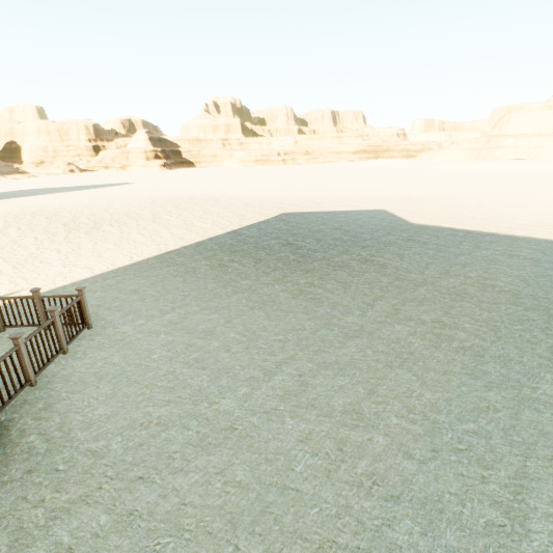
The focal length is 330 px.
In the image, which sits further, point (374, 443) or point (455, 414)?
point (455, 414)

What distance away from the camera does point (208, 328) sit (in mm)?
7632

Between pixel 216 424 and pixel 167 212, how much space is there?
2038 centimetres

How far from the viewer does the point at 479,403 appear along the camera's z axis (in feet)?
17.0

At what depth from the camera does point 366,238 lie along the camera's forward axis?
48.7 feet

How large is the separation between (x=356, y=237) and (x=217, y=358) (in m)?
10.4

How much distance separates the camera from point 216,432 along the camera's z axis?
4819 mm

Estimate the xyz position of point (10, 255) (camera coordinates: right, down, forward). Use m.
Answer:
(-10.99, -0.87, 13.77)

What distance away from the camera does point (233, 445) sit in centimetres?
459

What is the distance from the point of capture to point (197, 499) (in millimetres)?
3904

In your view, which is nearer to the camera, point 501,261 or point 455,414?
point 455,414

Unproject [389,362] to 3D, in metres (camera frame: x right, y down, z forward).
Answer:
(2.11, 1.60, 6.23)

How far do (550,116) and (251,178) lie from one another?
61.7 metres

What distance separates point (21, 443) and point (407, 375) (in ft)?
19.8

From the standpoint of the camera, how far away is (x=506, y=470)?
412 cm

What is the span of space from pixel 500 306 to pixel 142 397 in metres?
8.32

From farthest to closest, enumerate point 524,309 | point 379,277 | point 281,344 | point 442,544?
point 379,277 → point 524,309 → point 281,344 → point 442,544

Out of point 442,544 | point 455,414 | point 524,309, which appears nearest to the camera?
point 442,544

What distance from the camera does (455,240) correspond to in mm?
14112

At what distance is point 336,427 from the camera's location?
15.8 feet

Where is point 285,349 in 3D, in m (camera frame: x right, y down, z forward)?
(0.19, 1.46, 6.75)

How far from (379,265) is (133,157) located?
80592 mm

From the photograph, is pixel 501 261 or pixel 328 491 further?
pixel 501 261
